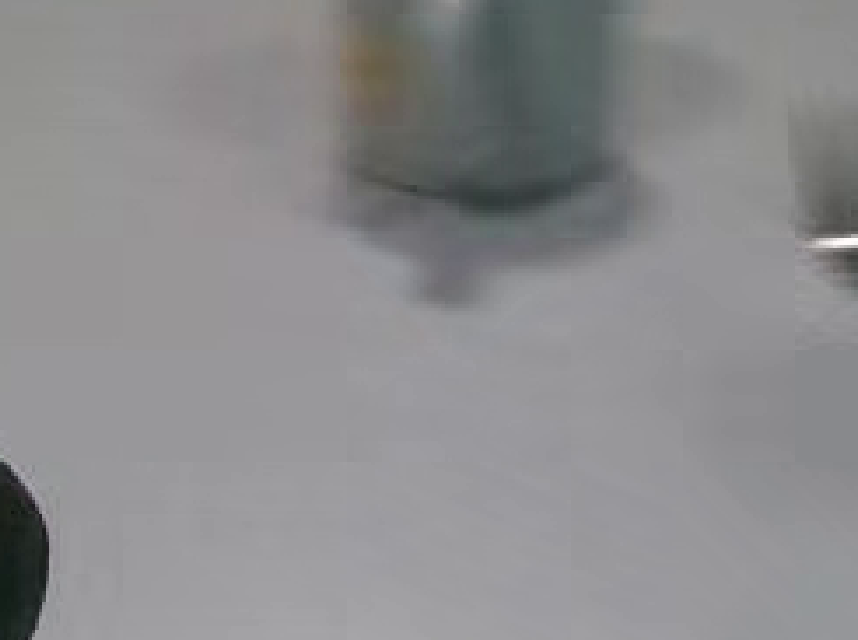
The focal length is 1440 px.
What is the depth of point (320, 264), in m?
0.35
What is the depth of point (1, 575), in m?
0.10
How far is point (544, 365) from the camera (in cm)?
31.5
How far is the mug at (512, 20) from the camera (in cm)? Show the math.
Physical size ≈ 7.0 cm
Edge pixels: (341, 20), (618, 20)
Size in pixels = 618 − 341 = 277 px
Depth = focal length × physical size ÷ size in pixels = 1440 × 7.0 ÷ 277 = 36.4 cm
